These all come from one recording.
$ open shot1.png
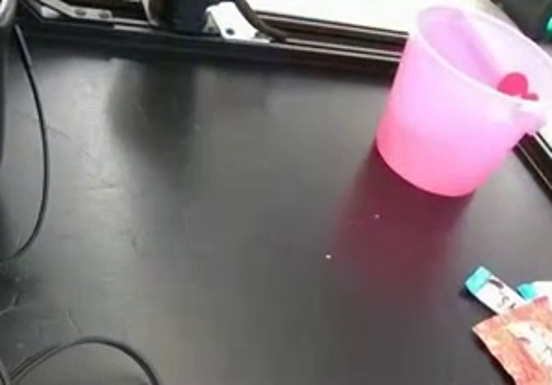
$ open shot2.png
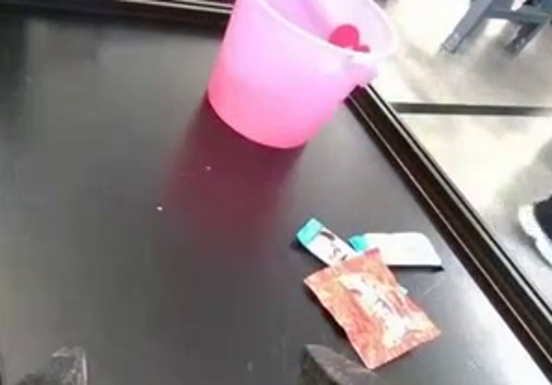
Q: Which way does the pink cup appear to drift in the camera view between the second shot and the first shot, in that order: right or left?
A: right
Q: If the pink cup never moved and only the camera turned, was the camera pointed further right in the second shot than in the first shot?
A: yes
